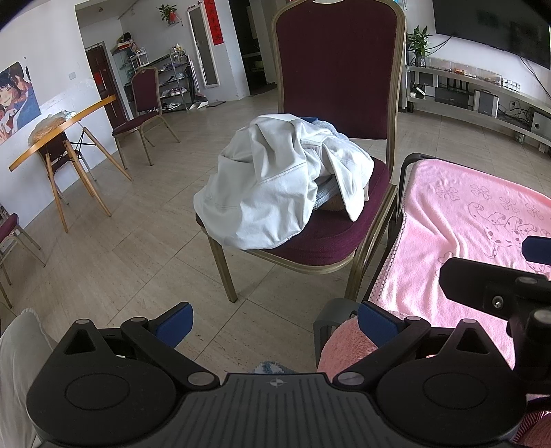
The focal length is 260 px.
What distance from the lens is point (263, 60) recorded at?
11.066 feet

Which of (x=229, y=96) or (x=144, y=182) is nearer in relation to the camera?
(x=144, y=182)

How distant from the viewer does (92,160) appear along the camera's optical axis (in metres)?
2.366

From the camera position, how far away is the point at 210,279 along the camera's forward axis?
0.954 metres

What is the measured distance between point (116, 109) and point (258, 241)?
5257 mm

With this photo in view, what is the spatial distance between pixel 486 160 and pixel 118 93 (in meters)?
5.626

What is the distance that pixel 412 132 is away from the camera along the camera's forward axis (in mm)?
1638

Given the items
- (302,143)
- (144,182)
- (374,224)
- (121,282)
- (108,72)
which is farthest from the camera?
(108,72)

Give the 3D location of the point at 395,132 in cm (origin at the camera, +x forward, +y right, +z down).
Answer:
(54.3, 29.1, -27.5)

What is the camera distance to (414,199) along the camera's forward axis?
50.9cm

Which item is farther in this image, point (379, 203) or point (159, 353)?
point (379, 203)

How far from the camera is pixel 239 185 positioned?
16.66 inches

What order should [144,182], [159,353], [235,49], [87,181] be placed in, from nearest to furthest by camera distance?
[159,353], [87,181], [144,182], [235,49]

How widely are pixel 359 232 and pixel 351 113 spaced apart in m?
0.356

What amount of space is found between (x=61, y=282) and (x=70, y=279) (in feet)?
0.341

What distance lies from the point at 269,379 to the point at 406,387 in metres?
0.035

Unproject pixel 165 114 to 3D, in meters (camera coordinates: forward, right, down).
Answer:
(3.548, -1.832, -2.121)

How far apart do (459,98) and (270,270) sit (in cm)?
222.0

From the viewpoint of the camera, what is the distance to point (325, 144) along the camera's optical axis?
394mm

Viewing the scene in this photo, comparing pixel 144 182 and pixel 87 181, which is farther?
pixel 144 182

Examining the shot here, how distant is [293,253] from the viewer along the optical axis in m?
0.423

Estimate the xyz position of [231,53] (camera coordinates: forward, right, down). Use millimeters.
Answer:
(2723, -612, -2558)

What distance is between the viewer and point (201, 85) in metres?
3.216
